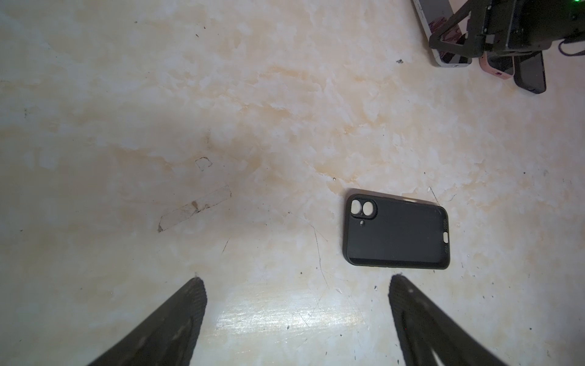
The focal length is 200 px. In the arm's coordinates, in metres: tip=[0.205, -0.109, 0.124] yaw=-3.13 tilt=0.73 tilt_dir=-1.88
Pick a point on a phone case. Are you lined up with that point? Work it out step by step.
Phone case: at (395, 232)
Going straight down, the gripper lands at: (262, 255)
Error right in the image ≈ 0.162 m
Error up in the image ≈ 0.018 m
Image right, in the arm's axes = (cos(yaw), sin(yaw)) = (cos(-3.13), sin(-3.13)) = (-1.000, -0.012)
Image up, in the arm's axes = (-sin(yaw), cos(yaw)) = (0.012, -1.000)
Move = error right × image right + error up × image up = 0.162 × (-1.000, -0.012) + 0.018 × (0.012, -1.000) = (-0.162, -0.020) m
Target = tip + move = (0.205, -0.109) + (-0.162, -0.020) = (0.043, -0.129) m
Distance to move = √((-0.162)² + (-0.020)²) = 0.163 m
Lined up (within 0.02 m)? 0.163 ≥ 0.02, so no
